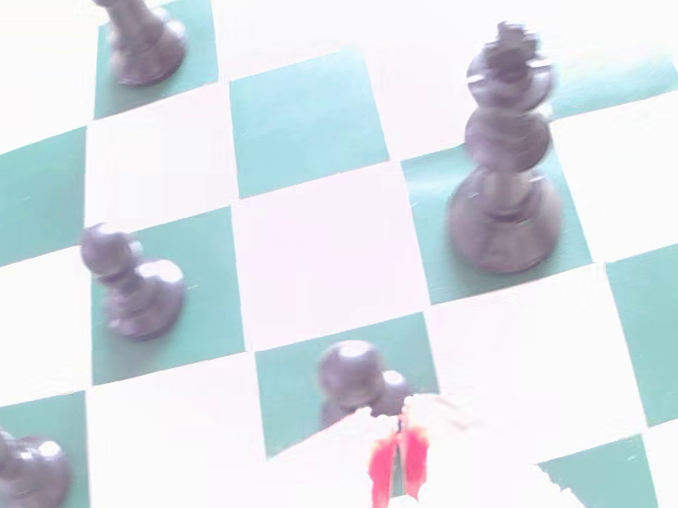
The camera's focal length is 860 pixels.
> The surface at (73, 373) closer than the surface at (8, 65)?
yes
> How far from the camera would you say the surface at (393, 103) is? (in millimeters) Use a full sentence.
The depth of the surface at (393, 103) is 204 millimeters.
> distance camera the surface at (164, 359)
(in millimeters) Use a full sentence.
Looking through the camera, the surface at (164, 359) is about 181 millimeters away.
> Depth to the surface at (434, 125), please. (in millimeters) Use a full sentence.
The camera is separated from the surface at (434, 125) by 199 millimeters.
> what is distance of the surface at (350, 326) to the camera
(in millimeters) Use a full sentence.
The surface at (350, 326) sits 178 millimeters from the camera.
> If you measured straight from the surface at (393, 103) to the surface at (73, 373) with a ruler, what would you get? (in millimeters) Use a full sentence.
In the real scene, the surface at (393, 103) and the surface at (73, 373) are separated by 99 millimeters, point to point.
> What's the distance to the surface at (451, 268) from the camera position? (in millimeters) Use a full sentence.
The depth of the surface at (451, 268) is 181 millimeters.
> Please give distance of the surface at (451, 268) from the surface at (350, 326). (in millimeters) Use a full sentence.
The 3D distance between the surface at (451, 268) and the surface at (350, 326) comes to 24 millimeters.
